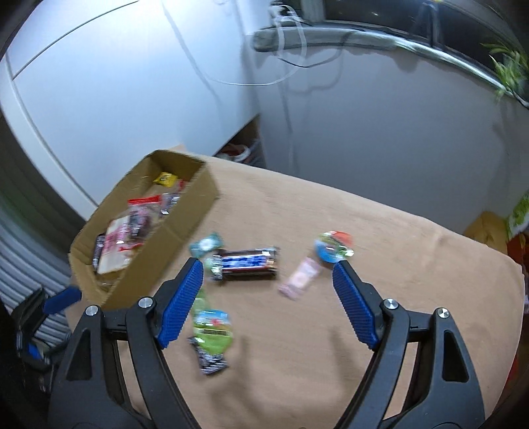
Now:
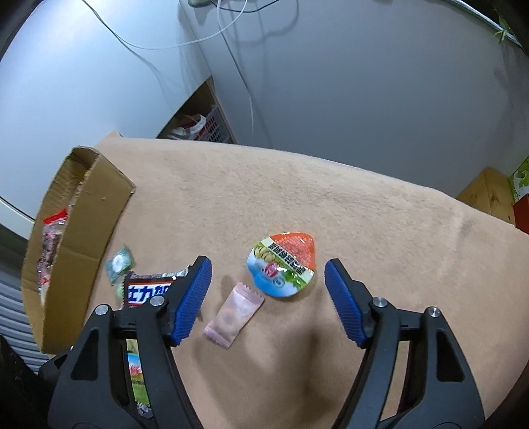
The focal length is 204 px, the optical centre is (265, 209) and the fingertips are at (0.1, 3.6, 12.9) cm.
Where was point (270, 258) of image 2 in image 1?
[329, 241]
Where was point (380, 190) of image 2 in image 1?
[388, 215]
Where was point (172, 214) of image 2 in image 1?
[259, 216]
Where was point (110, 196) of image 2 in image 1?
[206, 195]
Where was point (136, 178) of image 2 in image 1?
[220, 187]
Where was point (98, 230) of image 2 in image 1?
[190, 219]
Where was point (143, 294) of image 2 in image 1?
[238, 261]
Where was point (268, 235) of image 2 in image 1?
[326, 232]
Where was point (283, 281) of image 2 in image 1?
[336, 253]
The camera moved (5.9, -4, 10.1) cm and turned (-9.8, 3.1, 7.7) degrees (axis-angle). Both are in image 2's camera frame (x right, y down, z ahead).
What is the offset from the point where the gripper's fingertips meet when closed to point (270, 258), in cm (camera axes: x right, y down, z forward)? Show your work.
Same point in image 1: (329, 241)
Lens distortion: small
With the camera's turn undone = (329, 241) rotated by (9.8, -3.1, -7.7) degrees = (318, 198)
Disparity in y = 198 − 258 = -60 px
Pixels from centre = 198 − 209 = -11 px
Depth = (focal length × move down − pixels from centre × move ahead) / disparity = (204 × (-4) − (-11) × 10.1) / (-60) = (-816 − (-111.1)) / (-60) = -704.9 / (-60) = 11.7 cm
Right of the camera = (x − centre x) × depth / focal length = (270 − 265) × 11.7 / 204 = 0.3 cm
Down from the camera = (y − centre y) × depth / focal length = (258 − 209) × 11.7 / 204 = 2.8 cm
Offset = (right, down, depth) − fingertips = (0.3, 2.8, 11.7) − (0.1, 3.6, 12.9) = (0.2, -0.8, -1.2) cm
Between the fingers? yes
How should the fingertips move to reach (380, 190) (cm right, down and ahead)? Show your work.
Same point in image 1: (388, 215)
Lens distortion: large, but it has little effect on this depth
With the camera's turn undone = (388, 215) rotated by (9.8, -3.1, -7.7) degrees = (373, 165)
Disparity in y = 165 − 190 = -25 px
Pixels from centre = 165 − 209 = -44 px
Depth = (focal length × move down − pixels from centre × move ahead) / disparity = (204 × (-4) − (-44) × 10.1) / (-25) = (-816 − (-444.4)) / (-25) = -371.6 / (-25) = 14.9 cm
Right of the camera ≈ 9.5 cm
Down from the camera ≈ -1.5 cm
Offset = (right, down, depth) − fingertips = (9.5, -1.5, 14.9) − (0.1, 3.6, 12.9) = (9.4, -5.1, 2.0) cm
Between the fingers? no
